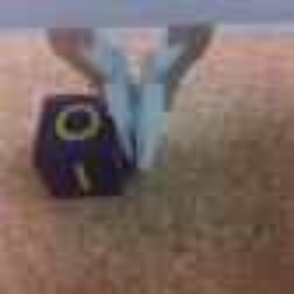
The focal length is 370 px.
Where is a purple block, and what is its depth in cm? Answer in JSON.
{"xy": [78, 152], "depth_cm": 15.1}
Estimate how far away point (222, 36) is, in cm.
25.8
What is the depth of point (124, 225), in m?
0.168
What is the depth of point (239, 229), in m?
0.165
